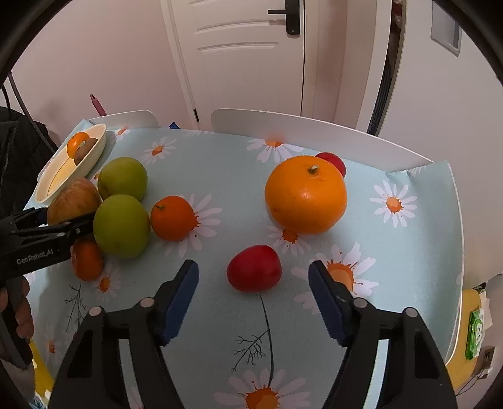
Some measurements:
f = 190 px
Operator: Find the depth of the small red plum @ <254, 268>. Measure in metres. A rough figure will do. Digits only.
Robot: 0.11
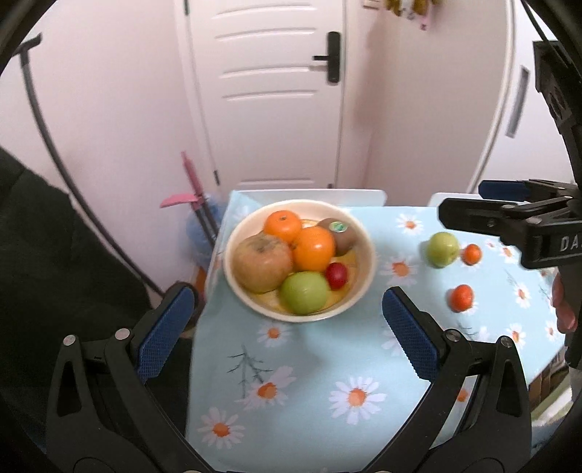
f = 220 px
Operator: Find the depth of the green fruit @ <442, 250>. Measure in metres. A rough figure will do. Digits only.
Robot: 0.27
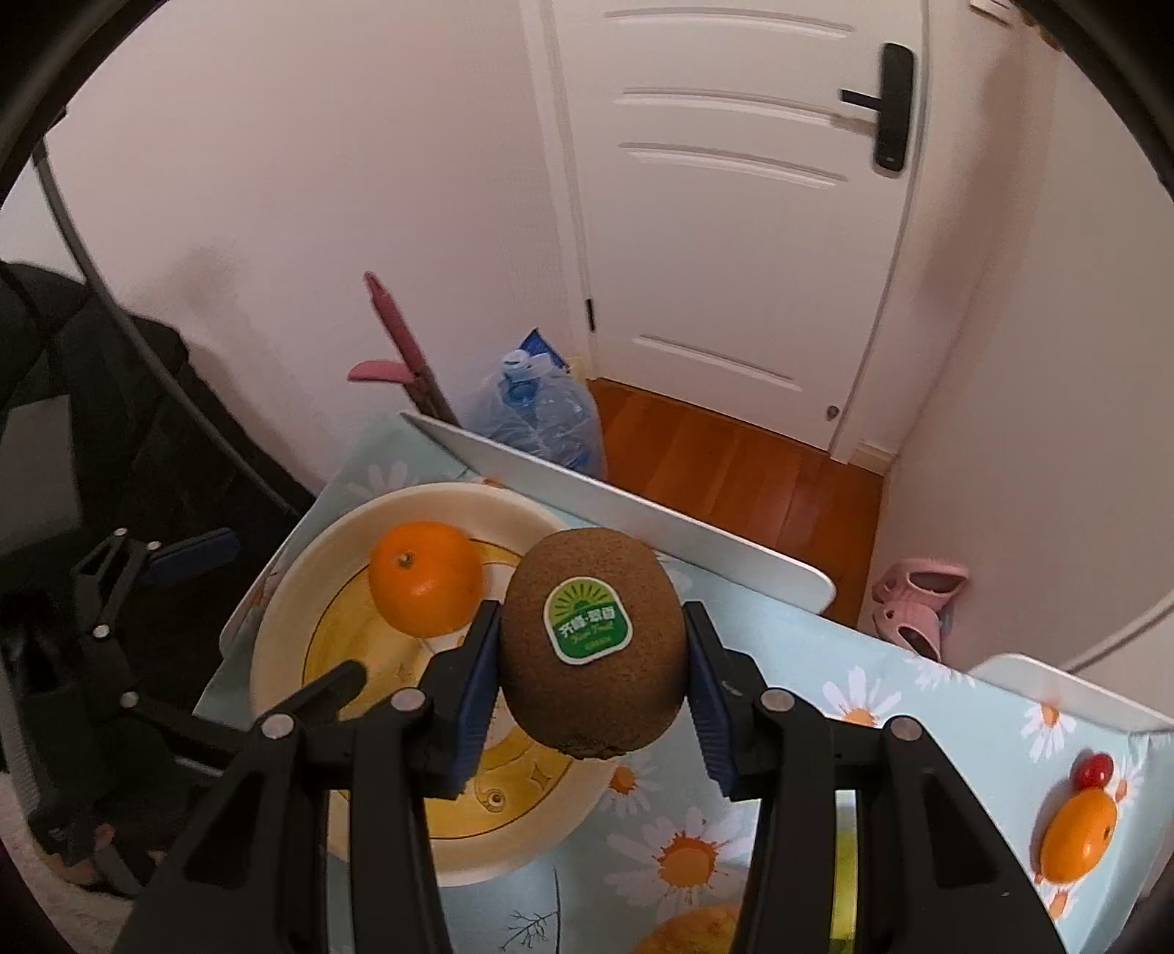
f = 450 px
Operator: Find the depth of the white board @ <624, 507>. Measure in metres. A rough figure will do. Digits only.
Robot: 0.22
